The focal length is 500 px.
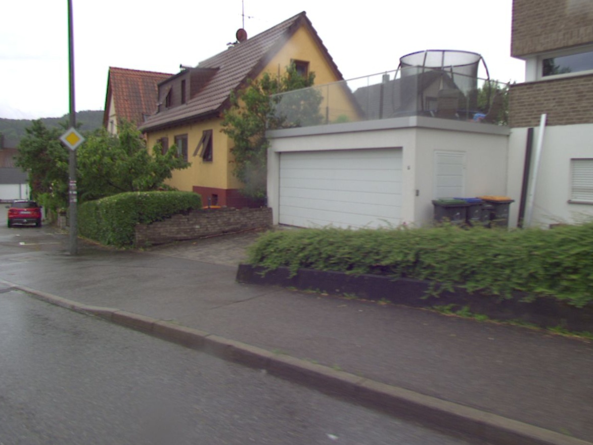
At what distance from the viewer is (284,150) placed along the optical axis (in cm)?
1431

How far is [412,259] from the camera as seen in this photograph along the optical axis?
606cm

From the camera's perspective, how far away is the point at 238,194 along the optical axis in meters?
16.9

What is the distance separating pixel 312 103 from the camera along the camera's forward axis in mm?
15394

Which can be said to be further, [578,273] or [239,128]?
[239,128]

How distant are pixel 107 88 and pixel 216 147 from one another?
65.2 feet

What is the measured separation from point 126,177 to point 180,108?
6045mm

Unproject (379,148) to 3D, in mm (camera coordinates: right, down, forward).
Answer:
(1919, -1639, 11407)

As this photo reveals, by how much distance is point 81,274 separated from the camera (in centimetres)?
1003

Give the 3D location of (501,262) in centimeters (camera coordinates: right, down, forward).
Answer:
(222, 42, 535)

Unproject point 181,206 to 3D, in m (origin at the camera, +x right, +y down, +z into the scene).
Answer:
(-3.04, -0.44, 13.63)

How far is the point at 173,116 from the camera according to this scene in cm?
2089

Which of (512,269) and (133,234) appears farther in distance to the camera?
(133,234)

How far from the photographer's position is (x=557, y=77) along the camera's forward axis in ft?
37.1

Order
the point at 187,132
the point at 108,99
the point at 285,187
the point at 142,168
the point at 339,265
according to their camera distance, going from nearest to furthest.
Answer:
the point at 339,265 < the point at 285,187 < the point at 142,168 < the point at 187,132 < the point at 108,99

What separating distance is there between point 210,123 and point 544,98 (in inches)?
428

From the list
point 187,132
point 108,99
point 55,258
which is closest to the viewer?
point 55,258

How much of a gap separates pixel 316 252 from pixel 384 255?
118cm

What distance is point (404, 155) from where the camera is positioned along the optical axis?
10.8 metres

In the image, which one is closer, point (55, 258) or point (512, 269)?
point (512, 269)

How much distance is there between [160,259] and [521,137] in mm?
8852

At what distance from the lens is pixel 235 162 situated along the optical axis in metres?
16.8

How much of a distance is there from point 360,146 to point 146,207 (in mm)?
5653
